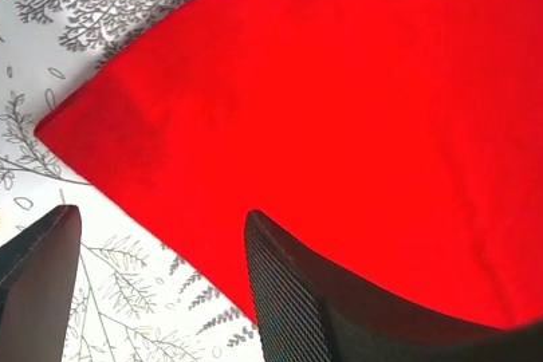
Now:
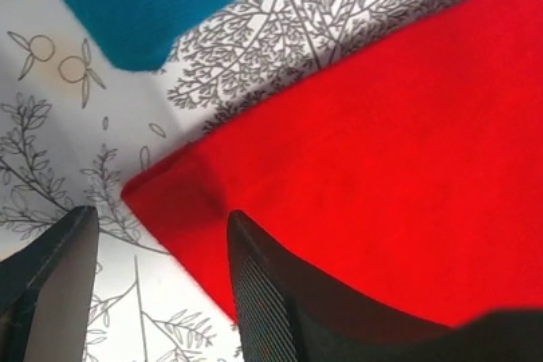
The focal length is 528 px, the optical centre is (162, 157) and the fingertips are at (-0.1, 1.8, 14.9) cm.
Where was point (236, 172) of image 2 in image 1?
[132, 102]
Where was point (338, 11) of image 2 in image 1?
out of view
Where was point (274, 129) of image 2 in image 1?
[158, 60]
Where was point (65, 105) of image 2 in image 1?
out of view
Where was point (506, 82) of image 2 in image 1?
out of view
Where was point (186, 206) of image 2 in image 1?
[95, 139]
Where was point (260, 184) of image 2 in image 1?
[156, 111]
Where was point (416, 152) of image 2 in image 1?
[287, 67]
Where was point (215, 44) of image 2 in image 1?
out of view
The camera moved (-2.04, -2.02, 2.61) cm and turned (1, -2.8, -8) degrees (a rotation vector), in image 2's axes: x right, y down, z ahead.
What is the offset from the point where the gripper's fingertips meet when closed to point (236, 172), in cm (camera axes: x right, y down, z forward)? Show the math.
In image 1: (132, 102)
Lens distortion: small
Without the rotation = (132, 102) rotated by (-1, 2.8, 8) degrees = (165, 110)
Parallax in x = 165 - 236 = -71 px
Pixels from centre = 165 - 162 = 3 px
Depth = (focal length * move right - pixels from centre * move ahead) / parallax = (528 * (-2.04) - 3 * 2.61) / (-71) = (-1077.12 - 7.83) / (-71) = -1084.95 / (-71) = 15.3 cm
Right of the camera = (x - centre x) * depth / focal length = (236 - 162) * 15.3 / 528 = 2.1 cm
Down from the camera = (y - centre y) * depth / focal length = (172 - 157) * 15.3 / 528 = 0.4 cm
Offset = (right, down, depth) - fingertips = (2.1, 0.4, 15.3) - (-0.1, 1.8, 14.9) = (2.2, -1.4, 0.4) cm
If I closed now, would that point be between the fingertips? maybe
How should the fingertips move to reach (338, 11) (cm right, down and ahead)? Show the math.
In image 1: out of view, so can't triangulate
Depth by eye: about 13.7 cm
Right of the camera = (x - centre x) * depth / focal length = (338 - 162) * 13.7 / 528 = 4.6 cm
Down from the camera = (y - centre y) * depth / focal length = (11 - 157) * 13.7 / 528 = -3.8 cm
Offset = (right, down, depth) - fingertips = (4.6, -3.8, 13.7) - (-0.1, 1.8, 14.9) = (4.7, -5.6, -1.2) cm
If I closed now, would that point be between the fingertips? no
